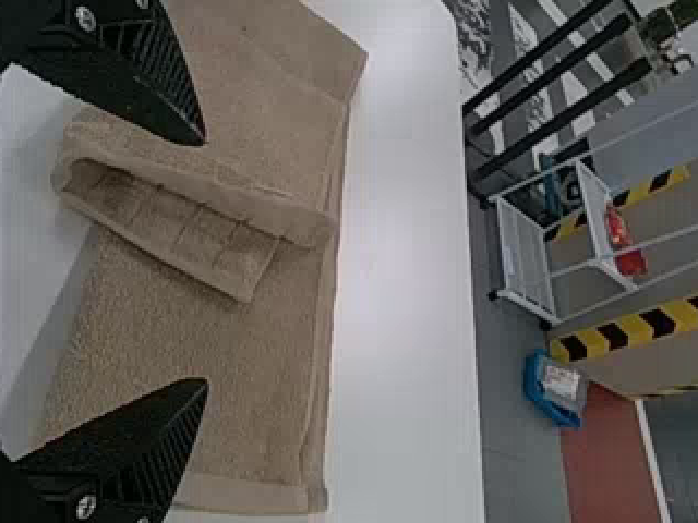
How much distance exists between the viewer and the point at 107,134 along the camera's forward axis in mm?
308

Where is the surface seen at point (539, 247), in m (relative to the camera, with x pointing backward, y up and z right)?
(-2.348, 0.073, 0.980)

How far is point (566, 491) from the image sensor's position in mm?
1802

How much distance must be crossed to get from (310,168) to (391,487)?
0.269 metres

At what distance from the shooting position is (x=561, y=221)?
237.8 cm

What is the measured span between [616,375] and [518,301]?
0.715m

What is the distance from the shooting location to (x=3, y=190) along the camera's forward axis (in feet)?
0.912

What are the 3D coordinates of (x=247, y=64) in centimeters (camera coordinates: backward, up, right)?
(-43.0, 17.6, -8.9)

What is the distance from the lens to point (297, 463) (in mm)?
308

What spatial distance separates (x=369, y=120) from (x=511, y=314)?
173.1 centimetres

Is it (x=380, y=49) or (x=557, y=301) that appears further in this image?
(x=557, y=301)

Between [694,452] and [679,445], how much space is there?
22.5 cm

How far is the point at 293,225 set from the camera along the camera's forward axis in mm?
351

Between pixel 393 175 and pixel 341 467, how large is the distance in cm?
30.4

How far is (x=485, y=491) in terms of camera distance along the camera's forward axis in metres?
1.530

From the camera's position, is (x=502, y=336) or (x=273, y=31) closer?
(x=273, y=31)

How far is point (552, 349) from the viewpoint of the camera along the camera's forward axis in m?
2.145

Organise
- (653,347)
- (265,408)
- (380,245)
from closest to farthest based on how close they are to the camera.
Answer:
(265,408) → (380,245) → (653,347)

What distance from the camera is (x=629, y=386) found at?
2.322 m

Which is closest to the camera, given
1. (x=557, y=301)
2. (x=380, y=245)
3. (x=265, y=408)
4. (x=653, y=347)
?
(x=265, y=408)

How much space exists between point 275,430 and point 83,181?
0.188m

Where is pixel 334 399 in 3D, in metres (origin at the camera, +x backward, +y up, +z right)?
(-0.355, -0.103, -0.010)

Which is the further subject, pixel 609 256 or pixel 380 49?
pixel 609 256
